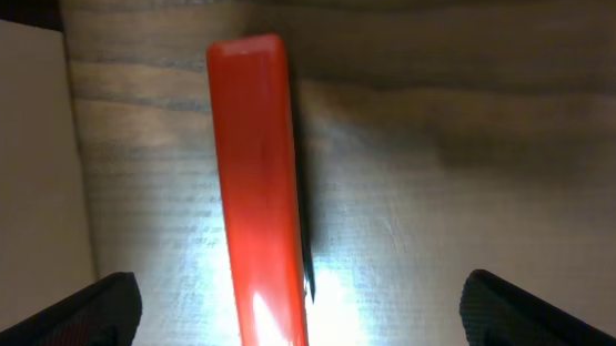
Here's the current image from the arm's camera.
Q1. How much distance separates the camera from the spot at pixel column 471, row 207 (mm)? Reply in plain English.
A1. The spot at pixel column 471, row 207 lies at roughly 135mm from the camera.

Q2. Estimate, in the real 3D scene, the distance from the spot at pixel column 326, row 109 to the spot at pixel column 471, row 207. (Unit: mm) Reply in plain English.
A2. Straight-line distance, the spot at pixel column 326, row 109 to the spot at pixel column 471, row 207: 65mm.

Q3. Measure how far the spot at pixel column 88, row 241 and the spot at pixel column 115, row 229 are from each other. (Unit: mm) Reply in plain English.
A3. The real-world distance between the spot at pixel column 88, row 241 and the spot at pixel column 115, row 229 is approximately 14mm.

Q4. Checking: how far is the spot at pixel column 326, row 109 from my camera right now (mm)? Reply in plain English.
A4. The camera is separated from the spot at pixel column 326, row 109 by 130mm.

Q5. Quick one: depth of the spot at pixel column 88, row 241 (mm)? Reply in plain English.
A5. As far as I can tell, the spot at pixel column 88, row 241 is 147mm from the camera.

Q6. what depth is the spot at pixel column 115, row 229 at
(Unit: mm) Reply in plain English.
A6. The scene depth at the spot at pixel column 115, row 229 is 145mm.

Q7. The spot at pixel column 380, row 48 or the spot at pixel column 242, row 121, farther from camera? Reply in plain English.
A7. Between the spot at pixel column 242, row 121 and the spot at pixel column 380, row 48, the one that lies farther from the camera is the spot at pixel column 380, row 48.

Q8. What distance is there between the spot at pixel column 308, row 28 and the spot at pixel column 242, row 121 (mm)? Reply in plain English.
A8. A straight line from the spot at pixel column 308, row 28 to the spot at pixel column 242, row 121 would be 46mm long.

